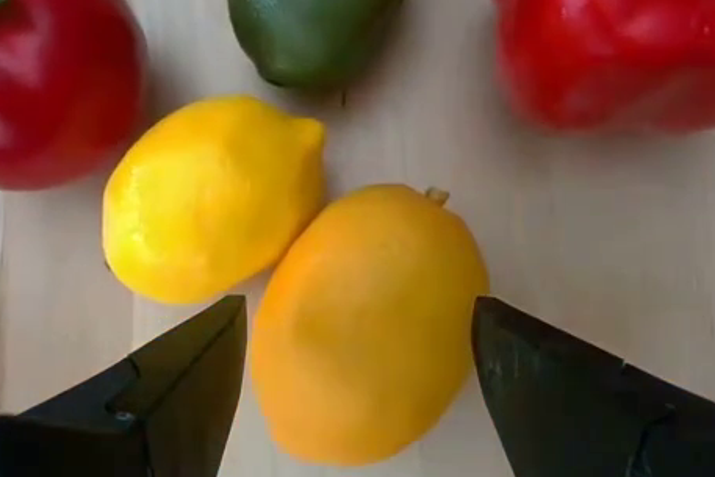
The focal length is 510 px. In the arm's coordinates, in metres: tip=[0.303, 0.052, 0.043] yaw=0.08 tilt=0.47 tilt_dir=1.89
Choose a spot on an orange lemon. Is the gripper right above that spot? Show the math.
Orange lemon: pixel (365, 321)
Where the gripper would land: (366, 314)
Error right in the image ≈ 0.000 m
Error up in the image ≈ -0.001 m
Image right, in the arm's axes = (cos(yaw), sin(yaw)) = (cos(0.08), sin(0.08)) = (0.997, 0.080)
Image up, in the arm's axes = (-sin(yaw), cos(yaw)) = (-0.080, 0.997)
Move = error right × image right + error up × image up = 0.000 × (0.997, 0.080) + (-0.001) × (-0.080, 0.997) = (0.000, -0.001) m
Target = tip + move = (0.303, 0.052) + (0.000, -0.001) = (0.303, 0.051) m
Length of the move = √(0.000² + (-0.001)²) = 0.001 m
Lined up (within 0.02 m)? 0.001 < 0.02, so yes
